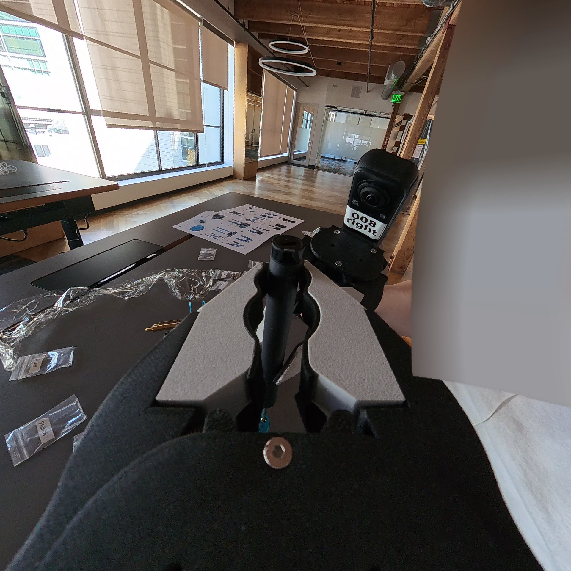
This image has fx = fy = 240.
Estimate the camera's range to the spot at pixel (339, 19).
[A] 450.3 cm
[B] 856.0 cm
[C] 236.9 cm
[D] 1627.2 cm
A
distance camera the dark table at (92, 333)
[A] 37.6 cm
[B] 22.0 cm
A
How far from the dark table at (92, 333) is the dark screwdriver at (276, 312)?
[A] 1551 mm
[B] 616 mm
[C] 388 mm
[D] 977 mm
C
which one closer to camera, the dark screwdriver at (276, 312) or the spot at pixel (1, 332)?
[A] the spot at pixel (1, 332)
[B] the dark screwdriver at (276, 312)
B
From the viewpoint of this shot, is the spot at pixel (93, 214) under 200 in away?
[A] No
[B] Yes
B
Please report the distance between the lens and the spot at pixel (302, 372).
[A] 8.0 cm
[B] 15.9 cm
A
